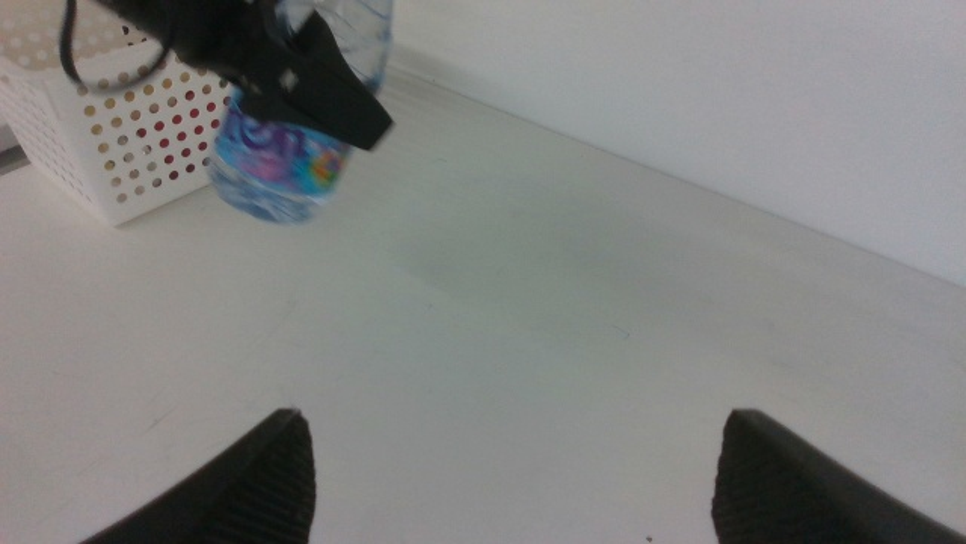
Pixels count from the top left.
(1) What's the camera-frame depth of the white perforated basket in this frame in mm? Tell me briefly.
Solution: Roughly 550 mm from the viewpoint.
